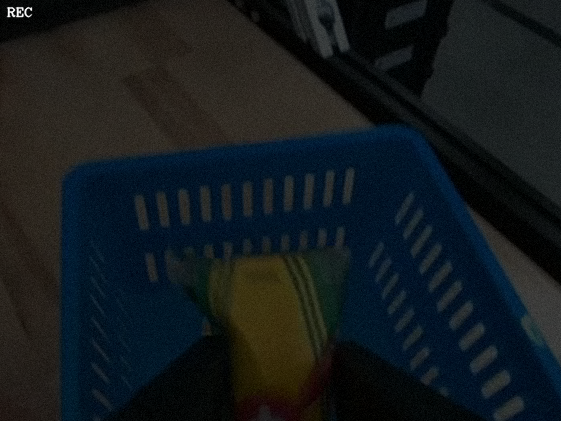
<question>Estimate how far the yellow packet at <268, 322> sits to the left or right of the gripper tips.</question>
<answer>0.1 inches to the left</answer>
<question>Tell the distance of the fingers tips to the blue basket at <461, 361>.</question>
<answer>2.6 inches</answer>
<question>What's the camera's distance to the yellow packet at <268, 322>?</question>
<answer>3.7 inches</answer>
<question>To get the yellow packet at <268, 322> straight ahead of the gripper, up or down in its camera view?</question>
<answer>up</answer>
